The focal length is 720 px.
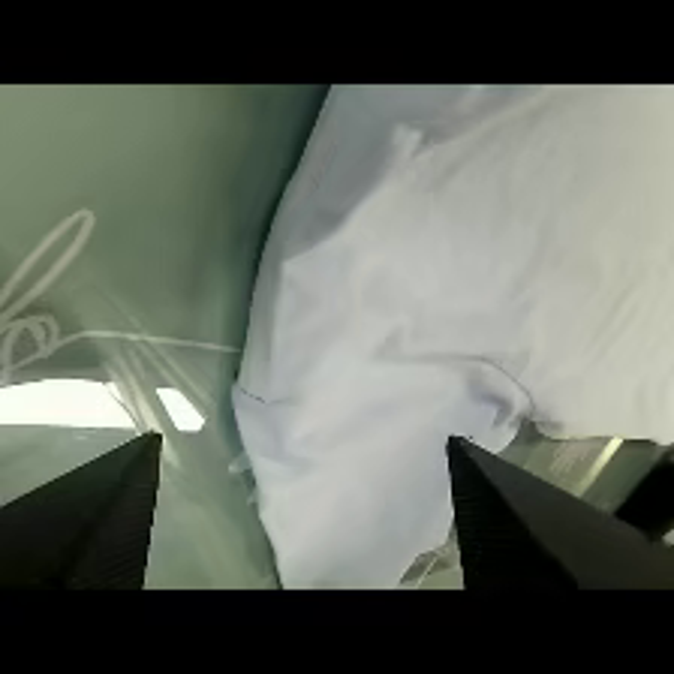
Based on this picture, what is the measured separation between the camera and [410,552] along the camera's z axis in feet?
1.268

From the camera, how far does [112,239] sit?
0.158 metres

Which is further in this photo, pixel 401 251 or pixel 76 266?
pixel 401 251

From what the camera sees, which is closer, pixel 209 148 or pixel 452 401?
pixel 209 148

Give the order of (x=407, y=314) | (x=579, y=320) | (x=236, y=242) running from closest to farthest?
(x=236, y=242)
(x=407, y=314)
(x=579, y=320)

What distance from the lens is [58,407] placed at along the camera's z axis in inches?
6.88

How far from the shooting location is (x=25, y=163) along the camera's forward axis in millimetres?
136

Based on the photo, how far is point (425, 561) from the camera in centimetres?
41.6

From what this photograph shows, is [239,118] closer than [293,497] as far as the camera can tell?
Yes

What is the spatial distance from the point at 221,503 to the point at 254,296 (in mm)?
84

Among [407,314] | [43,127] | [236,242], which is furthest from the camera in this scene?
[407,314]

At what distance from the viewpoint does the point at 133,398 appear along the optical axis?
0.622 feet

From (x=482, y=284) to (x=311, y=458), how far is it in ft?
0.308

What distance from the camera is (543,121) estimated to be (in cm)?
24.4

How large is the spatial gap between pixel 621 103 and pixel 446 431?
0.499 ft

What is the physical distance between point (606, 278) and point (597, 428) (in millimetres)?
153

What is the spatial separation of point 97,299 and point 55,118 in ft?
0.141

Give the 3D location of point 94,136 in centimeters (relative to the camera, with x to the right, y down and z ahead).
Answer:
(-4.3, -4.2, 14.2)

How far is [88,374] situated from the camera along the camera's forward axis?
0.175 meters

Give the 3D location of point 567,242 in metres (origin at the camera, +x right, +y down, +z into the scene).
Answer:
(0.107, -0.045, 0.306)

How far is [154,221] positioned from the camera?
0.163 meters

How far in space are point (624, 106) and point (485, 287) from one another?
0.085 meters

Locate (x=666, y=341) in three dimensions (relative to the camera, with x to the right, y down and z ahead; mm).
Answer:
(233, -5, 479)
